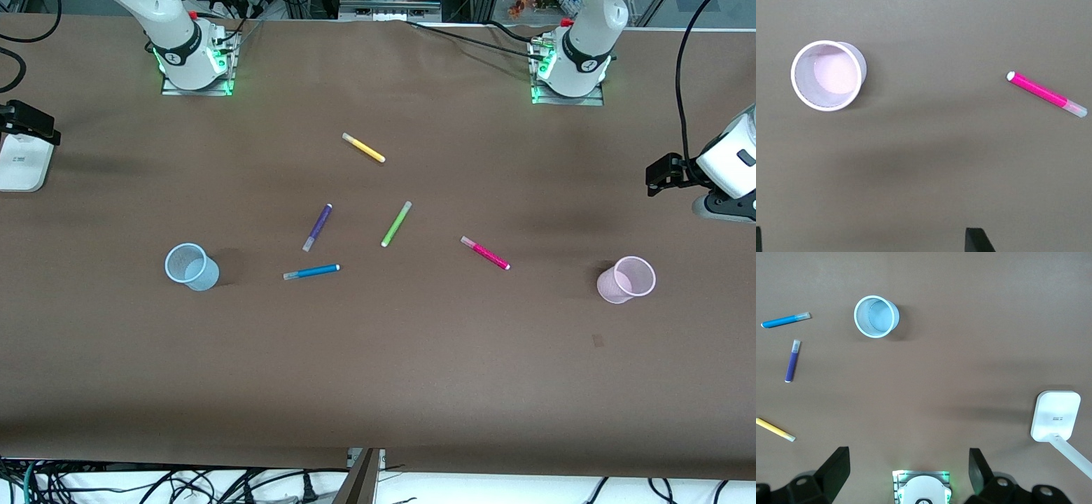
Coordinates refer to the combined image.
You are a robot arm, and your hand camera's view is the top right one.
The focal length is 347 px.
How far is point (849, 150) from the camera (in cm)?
55.7
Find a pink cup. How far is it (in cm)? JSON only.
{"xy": [828, 76], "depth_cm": 52.5}
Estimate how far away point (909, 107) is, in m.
0.537
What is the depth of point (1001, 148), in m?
0.543
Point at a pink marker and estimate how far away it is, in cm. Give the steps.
Pixel: (1047, 93)
Edge pixels: (1007, 74), (1086, 114)
Size in pixels = √((1086 − 1007)² + (114 − 74)²) = 89 px
Actual size ≈ 13.8 cm
Depth = focal length × actual size ÷ size in pixels = 347 × 13.8 ÷ 89 = 53.8 cm
